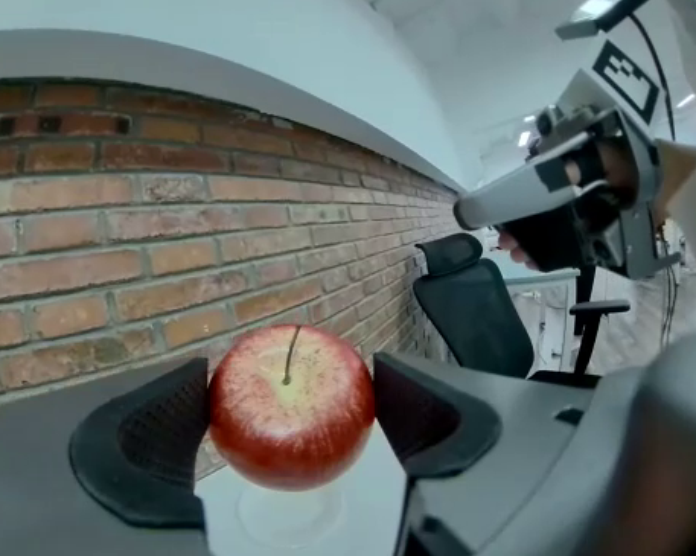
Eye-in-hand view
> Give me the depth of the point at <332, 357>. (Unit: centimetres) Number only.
8.8
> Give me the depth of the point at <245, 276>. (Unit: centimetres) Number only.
39.1
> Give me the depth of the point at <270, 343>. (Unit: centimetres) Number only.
8.7
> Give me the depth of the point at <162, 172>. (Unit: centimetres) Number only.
26.3
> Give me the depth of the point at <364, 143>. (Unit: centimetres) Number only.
68.8
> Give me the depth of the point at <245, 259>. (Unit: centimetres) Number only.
39.2
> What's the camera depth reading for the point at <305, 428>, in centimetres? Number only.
6.8
